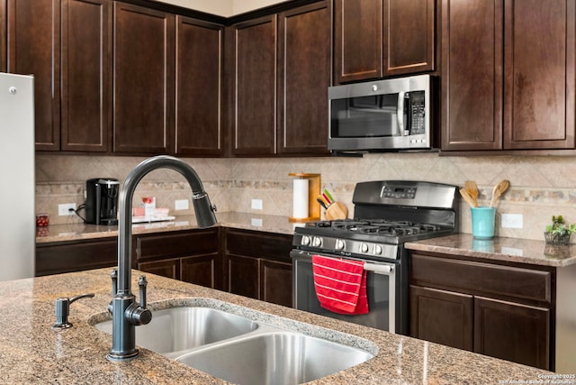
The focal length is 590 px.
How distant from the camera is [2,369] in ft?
3.88

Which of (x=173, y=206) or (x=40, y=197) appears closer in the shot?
(x=40, y=197)

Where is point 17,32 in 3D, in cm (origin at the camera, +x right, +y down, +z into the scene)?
(-159, -94, 345)

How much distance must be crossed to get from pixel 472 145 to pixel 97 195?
2414mm

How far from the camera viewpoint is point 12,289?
193 centimetres

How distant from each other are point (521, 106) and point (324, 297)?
144 cm

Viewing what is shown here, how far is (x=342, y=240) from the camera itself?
326cm

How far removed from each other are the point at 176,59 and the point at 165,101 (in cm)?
33

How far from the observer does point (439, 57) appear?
326 centimetres

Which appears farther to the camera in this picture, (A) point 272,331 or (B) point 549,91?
(B) point 549,91

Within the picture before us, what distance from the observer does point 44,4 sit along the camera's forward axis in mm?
3549

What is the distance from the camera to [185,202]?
475 centimetres

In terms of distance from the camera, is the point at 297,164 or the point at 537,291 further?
the point at 297,164

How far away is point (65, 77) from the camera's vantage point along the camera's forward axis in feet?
12.0

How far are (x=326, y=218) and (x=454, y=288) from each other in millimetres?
1421

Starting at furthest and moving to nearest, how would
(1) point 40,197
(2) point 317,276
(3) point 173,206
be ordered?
(3) point 173,206 > (1) point 40,197 > (2) point 317,276

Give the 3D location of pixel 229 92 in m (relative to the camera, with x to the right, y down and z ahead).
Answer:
(-0.46, -0.78, 4.55)

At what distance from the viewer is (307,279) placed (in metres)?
3.46

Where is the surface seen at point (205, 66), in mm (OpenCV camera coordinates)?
(-625, -956, 4445)

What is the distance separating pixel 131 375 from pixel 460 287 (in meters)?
2.06

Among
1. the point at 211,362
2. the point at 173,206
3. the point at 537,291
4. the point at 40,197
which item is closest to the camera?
the point at 211,362

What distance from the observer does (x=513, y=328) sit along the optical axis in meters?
2.68

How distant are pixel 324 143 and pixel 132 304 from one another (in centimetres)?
276
